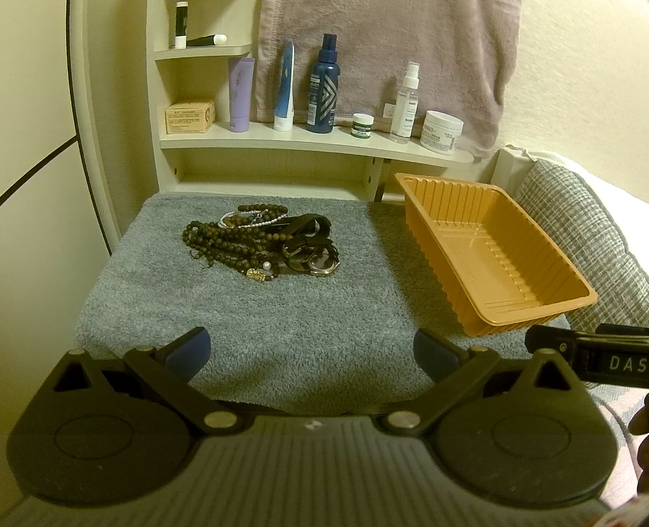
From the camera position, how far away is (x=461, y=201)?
45.1cm

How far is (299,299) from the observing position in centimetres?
31.2

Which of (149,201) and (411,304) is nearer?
(411,304)

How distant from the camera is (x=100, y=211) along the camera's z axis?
469 mm

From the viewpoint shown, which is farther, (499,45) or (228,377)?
(499,45)

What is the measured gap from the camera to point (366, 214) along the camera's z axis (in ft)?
1.45

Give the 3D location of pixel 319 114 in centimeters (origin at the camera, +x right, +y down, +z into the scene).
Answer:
(-0.7, -20.9, 40.7)

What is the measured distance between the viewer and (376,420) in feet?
0.20

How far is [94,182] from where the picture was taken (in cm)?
43.0

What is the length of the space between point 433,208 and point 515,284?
0.548ft

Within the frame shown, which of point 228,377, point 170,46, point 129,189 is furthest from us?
point 129,189

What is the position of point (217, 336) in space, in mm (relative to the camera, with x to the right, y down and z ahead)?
(-95, 66, 265)

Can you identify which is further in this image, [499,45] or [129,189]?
[129,189]

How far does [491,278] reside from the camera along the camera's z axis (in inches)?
14.94

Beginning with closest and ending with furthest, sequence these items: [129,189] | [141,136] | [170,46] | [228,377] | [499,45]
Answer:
1. [228,377]
2. [170,46]
3. [499,45]
4. [141,136]
5. [129,189]

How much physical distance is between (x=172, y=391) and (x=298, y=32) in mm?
459

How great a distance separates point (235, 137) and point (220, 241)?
15.4cm

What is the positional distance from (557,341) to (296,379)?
0.644 feet

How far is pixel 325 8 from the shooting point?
1.095ft

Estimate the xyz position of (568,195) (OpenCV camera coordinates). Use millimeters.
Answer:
(381, -101, 370)

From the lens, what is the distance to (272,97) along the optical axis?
416mm

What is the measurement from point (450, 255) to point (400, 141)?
227mm

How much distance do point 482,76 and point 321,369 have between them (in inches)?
19.39
